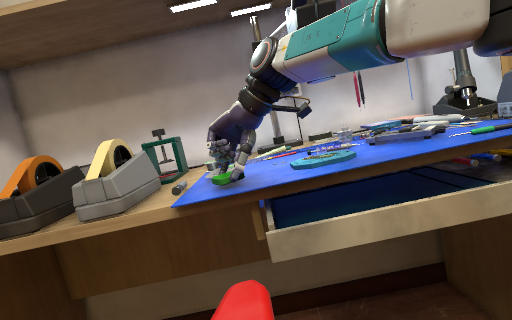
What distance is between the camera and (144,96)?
1.072 meters

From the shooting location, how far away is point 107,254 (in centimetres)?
111.1

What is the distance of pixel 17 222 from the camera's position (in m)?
0.481

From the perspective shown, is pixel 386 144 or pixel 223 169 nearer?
pixel 223 169

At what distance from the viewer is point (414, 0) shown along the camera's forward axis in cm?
23.3

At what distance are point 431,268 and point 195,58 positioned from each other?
4.446ft

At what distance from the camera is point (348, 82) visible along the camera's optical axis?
107.0 cm

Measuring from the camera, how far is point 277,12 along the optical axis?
103.5 centimetres

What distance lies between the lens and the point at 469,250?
1.005 meters

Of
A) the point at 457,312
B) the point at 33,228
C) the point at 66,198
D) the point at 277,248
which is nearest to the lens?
the point at 277,248

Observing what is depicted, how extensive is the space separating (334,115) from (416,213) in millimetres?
732

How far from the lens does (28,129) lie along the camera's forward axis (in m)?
1.086

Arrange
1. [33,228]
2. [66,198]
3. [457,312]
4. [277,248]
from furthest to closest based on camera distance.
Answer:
[457,312] > [66,198] > [33,228] > [277,248]

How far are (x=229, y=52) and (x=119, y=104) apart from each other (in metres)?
0.490

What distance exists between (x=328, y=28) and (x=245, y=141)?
9.18 inches

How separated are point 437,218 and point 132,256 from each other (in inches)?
43.60

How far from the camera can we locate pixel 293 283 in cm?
119.7

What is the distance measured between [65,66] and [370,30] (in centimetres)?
120.0

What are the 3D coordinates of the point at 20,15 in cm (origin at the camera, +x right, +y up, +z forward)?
(-63.8, 39.1, 72.1)

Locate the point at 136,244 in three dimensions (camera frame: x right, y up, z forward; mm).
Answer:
(-497, -351, 1107)

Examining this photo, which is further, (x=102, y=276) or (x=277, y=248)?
(x=102, y=276)

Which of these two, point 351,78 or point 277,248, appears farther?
point 351,78

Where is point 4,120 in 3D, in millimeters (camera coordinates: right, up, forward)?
(-953, 150, 1009)
